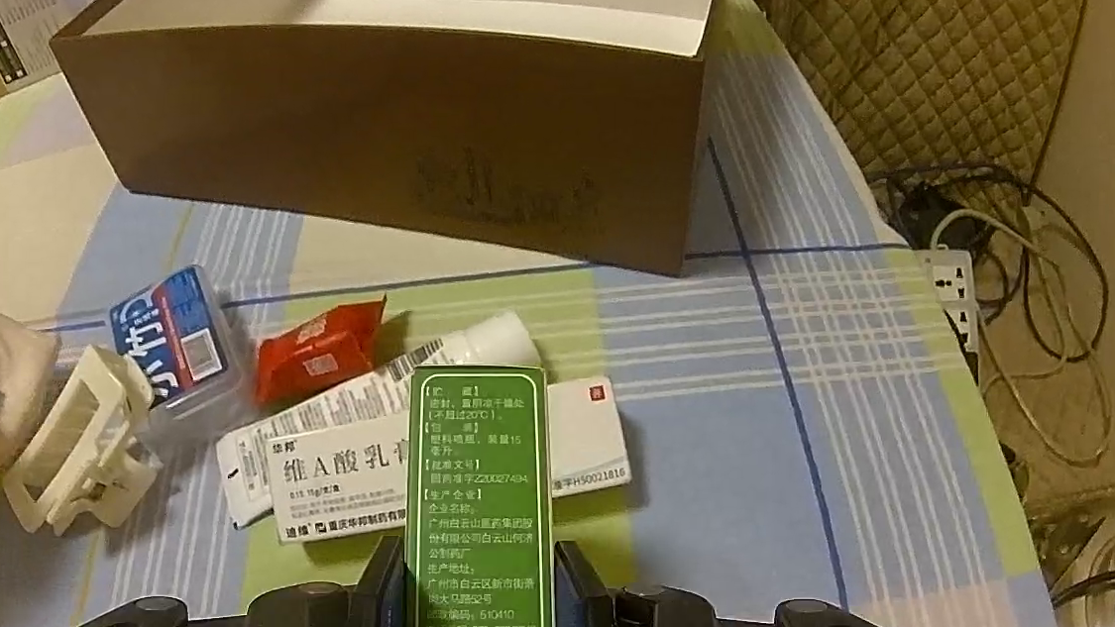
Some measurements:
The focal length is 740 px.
**I need the width of the red packet. (in m) Round it.**
0.03 m

**need distance the red packet at x=318, y=354 to the box at x=345, y=46
(in m) Round it.**
0.13 m

